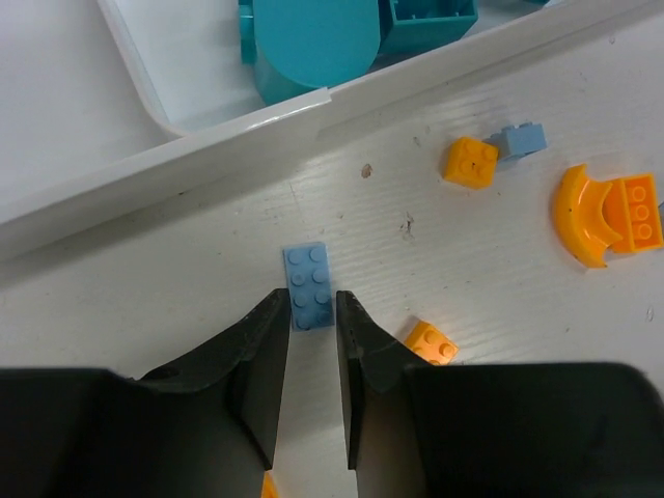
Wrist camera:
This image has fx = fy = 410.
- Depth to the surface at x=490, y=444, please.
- The camera is 1.2 in from the surface at x=490, y=444.
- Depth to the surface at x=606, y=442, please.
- The camera is 1.2 in from the surface at x=606, y=442.
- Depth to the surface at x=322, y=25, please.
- The camera is 4.7 in from the surface at x=322, y=25.
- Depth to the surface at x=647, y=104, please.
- The camera is 7.2 in from the surface at x=647, y=104.
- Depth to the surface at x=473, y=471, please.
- The camera is 1.1 in from the surface at x=473, y=471.
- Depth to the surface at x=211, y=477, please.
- The camera is 2.6 in from the surface at x=211, y=477.
